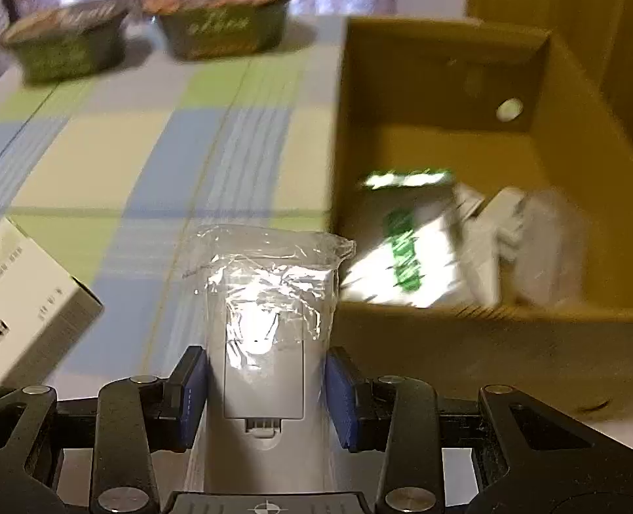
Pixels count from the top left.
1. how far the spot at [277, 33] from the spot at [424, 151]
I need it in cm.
around 30.1 cm
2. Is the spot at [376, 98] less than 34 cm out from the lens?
nope
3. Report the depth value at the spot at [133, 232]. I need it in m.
around 0.432 m
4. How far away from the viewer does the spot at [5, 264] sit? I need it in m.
around 0.192 m
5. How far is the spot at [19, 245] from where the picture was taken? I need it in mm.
around 195 mm
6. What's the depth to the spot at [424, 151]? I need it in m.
around 0.498 m
